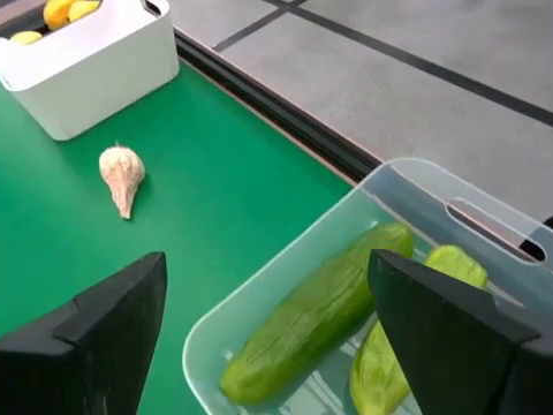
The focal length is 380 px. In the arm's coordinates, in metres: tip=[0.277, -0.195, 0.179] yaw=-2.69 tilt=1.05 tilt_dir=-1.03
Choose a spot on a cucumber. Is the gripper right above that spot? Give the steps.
Cucumber: pixel (324, 307)
Going straight down, the gripper lands at: (284, 390)
Gap right in the picture ≈ 0.029 m
Gap up in the picture ≈ 0.042 m
Picture right, in the arm's axes = (cos(yaw), sin(yaw)) = (cos(-2.69), sin(-2.69)) = (-0.900, -0.436)
Picture up, in the arm's axes = (-sin(yaw), cos(yaw)) = (0.436, -0.900)
Move = gap right * picture right + gap up * picture up = 0.029 * (-0.900, -0.436) + 0.042 * (0.436, -0.900) = (-0.008, -0.050) m
Target = tip + move = (0.277, -0.195) + (-0.008, -0.050) = (0.269, -0.245) m
Distance to move = sqrt((-0.008)^2 + (-0.050)^2) = 0.051 m
Lined up (within 0.02 m)? 0.051 >= 0.02, so no
